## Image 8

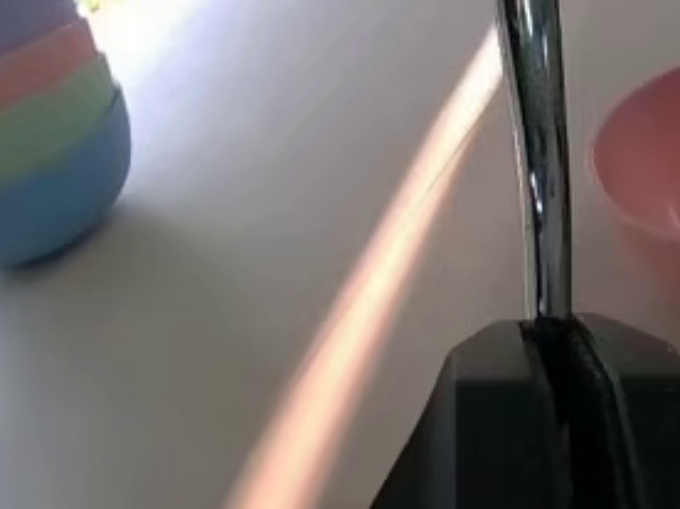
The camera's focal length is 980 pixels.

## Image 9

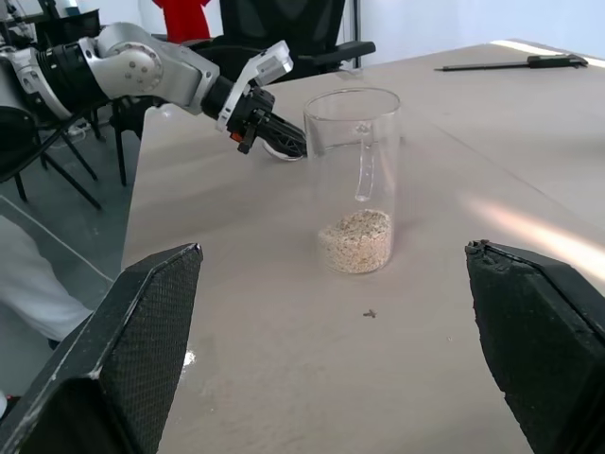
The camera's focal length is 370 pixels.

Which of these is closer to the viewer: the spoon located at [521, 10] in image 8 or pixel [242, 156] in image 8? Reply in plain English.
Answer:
Going with the spoon located at [521, 10] in image 8.
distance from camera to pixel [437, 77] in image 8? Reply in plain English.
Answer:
Roughly 19.0 inches from the viewpoint.
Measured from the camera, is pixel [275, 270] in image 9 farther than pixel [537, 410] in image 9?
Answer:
Yes.
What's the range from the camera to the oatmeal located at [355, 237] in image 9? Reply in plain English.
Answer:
The depth is 10.9 inches.
